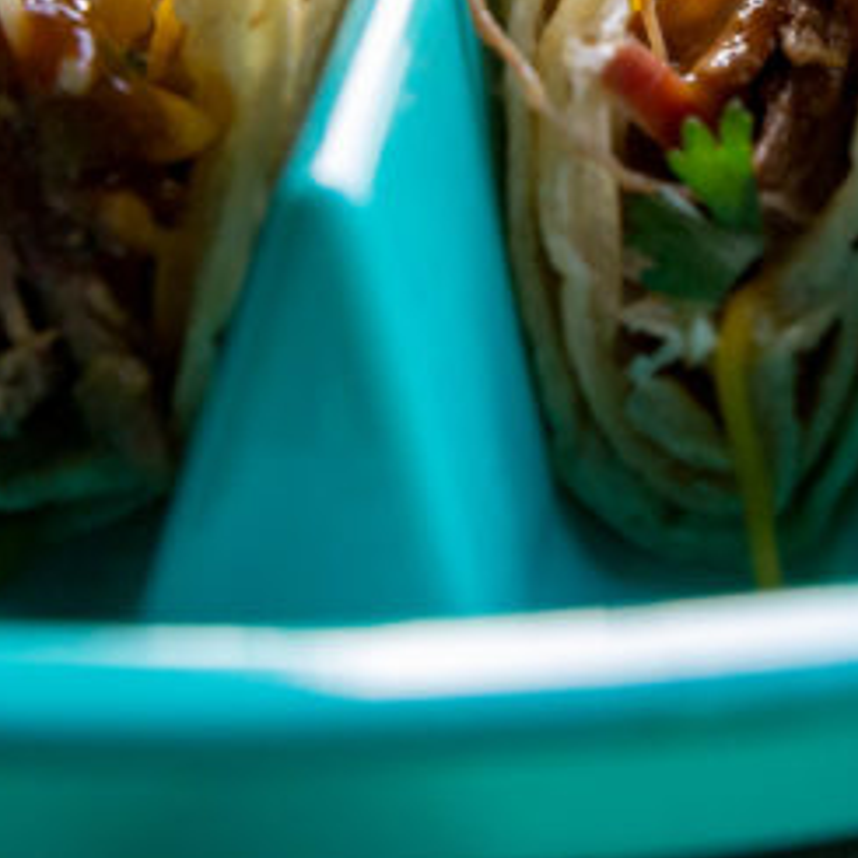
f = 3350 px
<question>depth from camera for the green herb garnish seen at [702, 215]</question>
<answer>30.4 cm.</answer>
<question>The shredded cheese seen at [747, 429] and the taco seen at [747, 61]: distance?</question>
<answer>3.6 cm.</answer>
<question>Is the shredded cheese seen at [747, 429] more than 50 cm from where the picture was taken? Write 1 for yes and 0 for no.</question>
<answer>0</answer>
